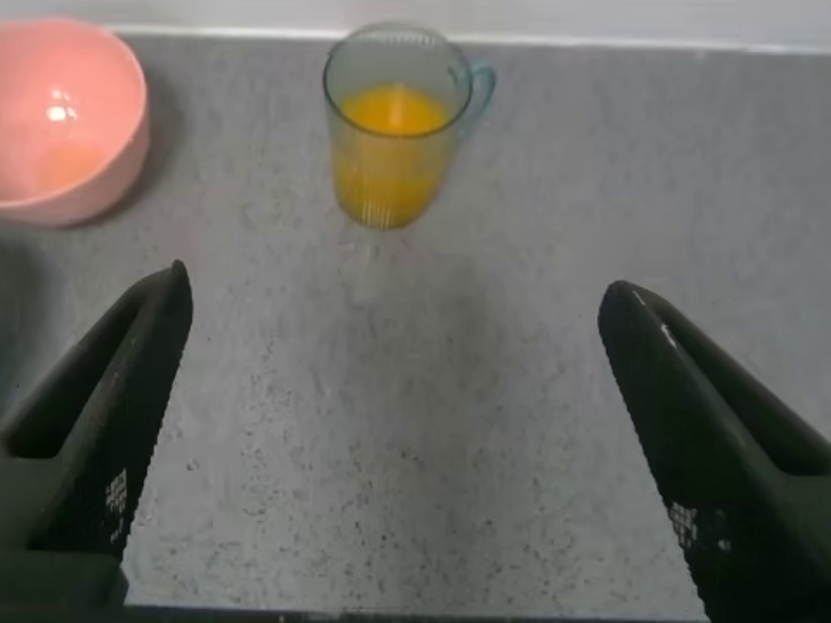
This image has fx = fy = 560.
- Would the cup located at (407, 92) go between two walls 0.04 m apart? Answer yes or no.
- no
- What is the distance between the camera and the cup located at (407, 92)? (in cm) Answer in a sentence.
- The cup located at (407, 92) is at a depth of 35.1 cm.
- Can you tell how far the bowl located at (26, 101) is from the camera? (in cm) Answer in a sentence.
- The depth of the bowl located at (26, 101) is 39.6 cm.
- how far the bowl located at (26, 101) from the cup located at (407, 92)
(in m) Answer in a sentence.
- The direct distance between the bowl located at (26, 101) and the cup located at (407, 92) works out to 0.269 m.
